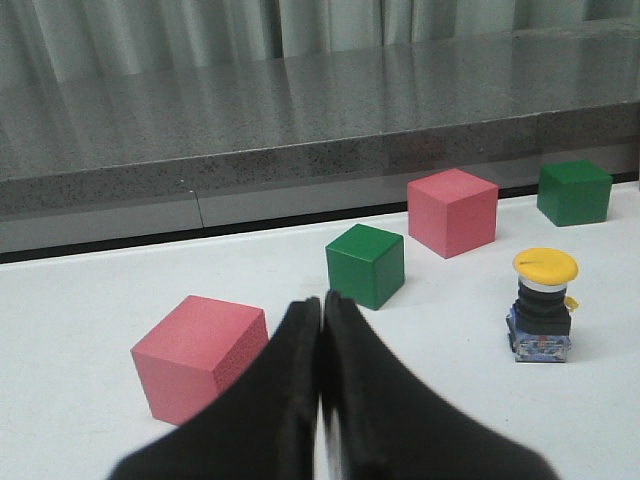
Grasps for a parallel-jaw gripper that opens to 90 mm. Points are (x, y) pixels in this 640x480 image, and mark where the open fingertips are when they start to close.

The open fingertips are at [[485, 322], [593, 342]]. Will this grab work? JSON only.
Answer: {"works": false, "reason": "misses"}

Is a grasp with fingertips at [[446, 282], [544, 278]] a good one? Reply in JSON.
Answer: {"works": false, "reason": "slips"}

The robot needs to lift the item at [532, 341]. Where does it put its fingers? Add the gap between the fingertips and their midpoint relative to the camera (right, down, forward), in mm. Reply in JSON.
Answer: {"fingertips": [[493, 291], [592, 307]], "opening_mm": 60, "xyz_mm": [147, 55, 330]}

